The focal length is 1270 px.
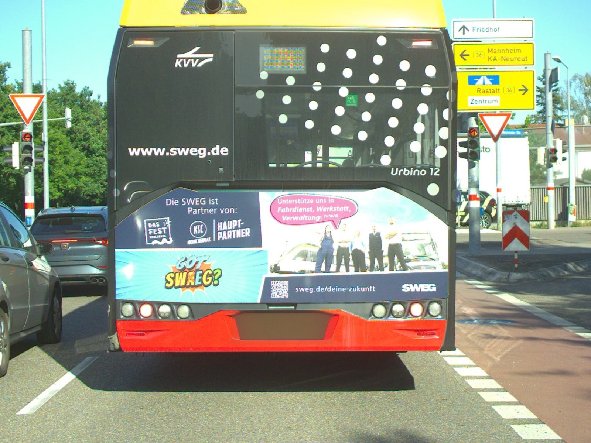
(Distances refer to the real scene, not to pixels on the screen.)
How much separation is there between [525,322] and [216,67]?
25.0 ft

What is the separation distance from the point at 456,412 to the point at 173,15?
3.48 m

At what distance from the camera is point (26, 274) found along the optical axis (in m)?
10.8

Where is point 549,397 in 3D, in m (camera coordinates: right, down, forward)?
(1.96, 1.34, 9.73)

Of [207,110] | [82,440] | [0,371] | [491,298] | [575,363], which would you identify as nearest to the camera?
[82,440]

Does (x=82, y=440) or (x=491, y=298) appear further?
(x=491, y=298)

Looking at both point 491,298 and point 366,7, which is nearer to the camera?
point 366,7

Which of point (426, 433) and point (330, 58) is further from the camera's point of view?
point (330, 58)

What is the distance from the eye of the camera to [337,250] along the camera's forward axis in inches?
355

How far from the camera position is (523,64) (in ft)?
100

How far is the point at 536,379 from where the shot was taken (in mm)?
10691

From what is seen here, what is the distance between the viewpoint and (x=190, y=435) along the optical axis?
822 cm

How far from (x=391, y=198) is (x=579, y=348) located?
4.64 m

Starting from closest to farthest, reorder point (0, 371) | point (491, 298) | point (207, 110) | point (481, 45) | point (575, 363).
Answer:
point (207, 110) < point (0, 371) < point (575, 363) < point (491, 298) < point (481, 45)

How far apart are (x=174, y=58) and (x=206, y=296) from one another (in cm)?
171

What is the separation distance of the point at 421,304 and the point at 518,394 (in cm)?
137

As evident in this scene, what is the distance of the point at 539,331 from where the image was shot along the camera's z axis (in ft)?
47.7

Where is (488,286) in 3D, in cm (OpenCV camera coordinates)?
(326, 109, 2134)

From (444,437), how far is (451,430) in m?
0.28

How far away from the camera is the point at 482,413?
9.03m

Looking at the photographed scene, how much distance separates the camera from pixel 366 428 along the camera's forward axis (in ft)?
28.0

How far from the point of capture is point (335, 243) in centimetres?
904

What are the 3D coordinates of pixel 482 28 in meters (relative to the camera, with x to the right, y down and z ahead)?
(4.56, -4.67, 30.73)
